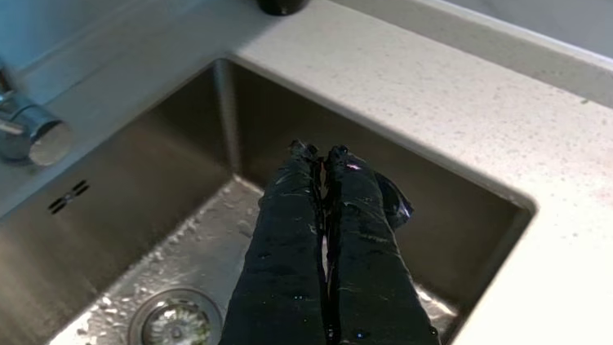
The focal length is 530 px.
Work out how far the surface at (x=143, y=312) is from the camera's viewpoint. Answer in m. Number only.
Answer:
0.646
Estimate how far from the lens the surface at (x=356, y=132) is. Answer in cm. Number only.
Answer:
58.5
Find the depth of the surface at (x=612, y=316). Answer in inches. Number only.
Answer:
16.7
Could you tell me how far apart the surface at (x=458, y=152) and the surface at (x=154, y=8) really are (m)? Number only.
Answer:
0.391
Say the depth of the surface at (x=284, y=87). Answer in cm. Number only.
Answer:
61.0
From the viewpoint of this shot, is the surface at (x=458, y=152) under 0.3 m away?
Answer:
No.
